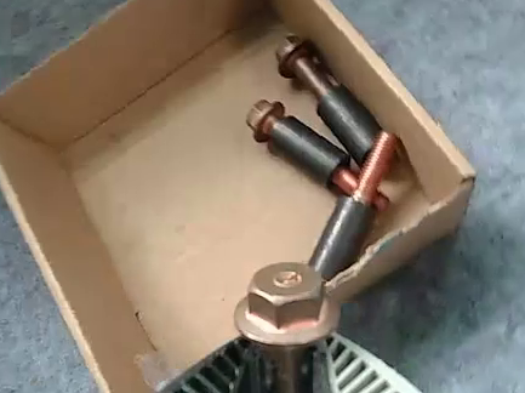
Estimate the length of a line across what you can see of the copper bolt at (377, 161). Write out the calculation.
True span ≈ 3.0 cm
Edge pixels: (361, 200), (390, 133)
Apparent span = √((390 - 361)² + (200 - 133)²) = 73 px
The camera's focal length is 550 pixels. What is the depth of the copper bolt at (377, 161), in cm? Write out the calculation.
Depth = focal length × true span / apparent span = 550 × 3.0 / 73 = 22.6 cm
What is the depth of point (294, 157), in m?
0.24
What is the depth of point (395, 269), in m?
0.24
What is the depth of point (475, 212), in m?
0.24
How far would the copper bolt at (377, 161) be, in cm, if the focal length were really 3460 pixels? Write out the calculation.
Depth = focal length × true span / apparent span = 3460 × 3.0 / 73 = 142.2 cm
